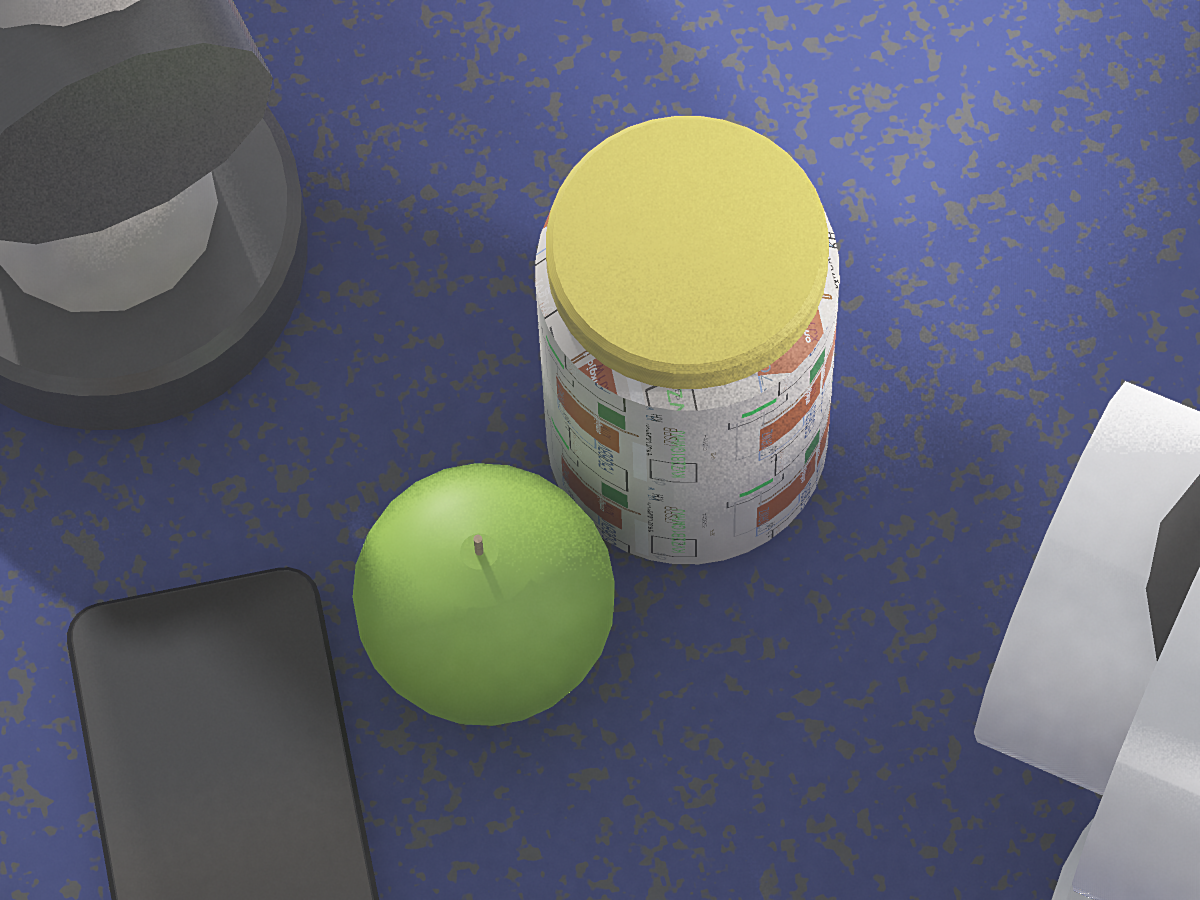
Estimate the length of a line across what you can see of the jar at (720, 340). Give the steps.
Physical size ≈ 8.3 cm
Opposite edges: (540, 340), (834, 340)
Size in the image = 834 - 540 = 294 px
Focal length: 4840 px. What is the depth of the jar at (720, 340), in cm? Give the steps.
Depth = focal length · physical size / size in the image = 4840 · 8.3 / 294 = 136.6 cm
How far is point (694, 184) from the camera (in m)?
1.342
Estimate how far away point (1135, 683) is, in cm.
129.8
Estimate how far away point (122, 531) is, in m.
1.463
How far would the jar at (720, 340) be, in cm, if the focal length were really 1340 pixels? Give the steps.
Depth = focal length · physical size / size in the image = 1340 · 8.3 / 294 = 37.8 cm
